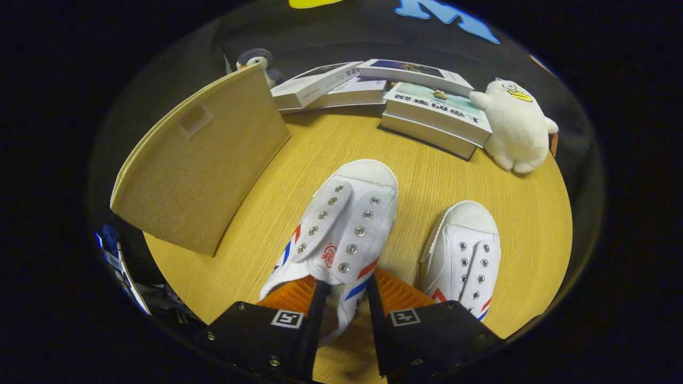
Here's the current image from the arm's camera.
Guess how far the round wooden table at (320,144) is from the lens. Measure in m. It's 0.272m away.
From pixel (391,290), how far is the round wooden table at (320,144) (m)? About 0.255m, straight-line.
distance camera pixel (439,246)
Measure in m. The camera is 0.131m from pixel (439,246).
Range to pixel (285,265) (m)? About 0.118m from the camera.
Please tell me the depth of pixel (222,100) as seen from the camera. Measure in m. 0.126m from the camera.
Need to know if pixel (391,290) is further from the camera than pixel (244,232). No
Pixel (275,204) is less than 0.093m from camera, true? No
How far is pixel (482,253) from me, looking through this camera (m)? About 0.112m from the camera.
